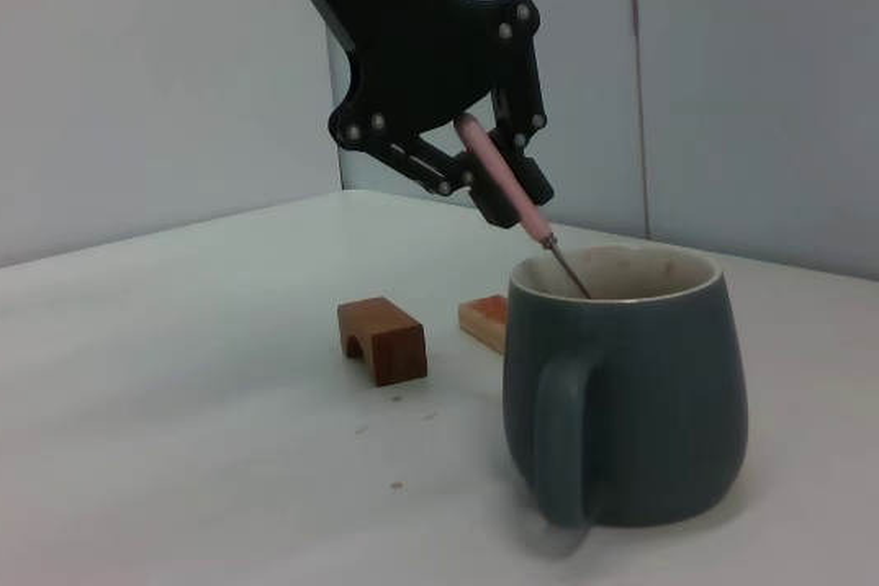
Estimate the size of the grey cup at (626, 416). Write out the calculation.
Physical size ≈ 11.2 cm
Edges: (626, 246), (626, 526)
Size in pixels = 526 - 246 = 280 px
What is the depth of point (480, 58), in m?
0.374
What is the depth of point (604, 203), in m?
0.771
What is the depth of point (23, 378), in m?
0.590
